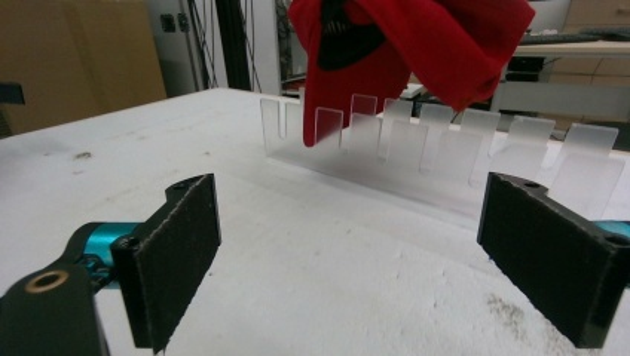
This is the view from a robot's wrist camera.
Input: What's the z-distance of the spot at (63, 88) from the camera in m? Just the number.
Output: 1.54
Input: what's the gap in depth from the rack at (446, 159) to the spot at (60, 68)
Answer in m. Just the number.
Output: 1.27
Input: How far does the spot at (91, 106) lie from the point of view of this shot in m? Just the number.
Output: 1.65
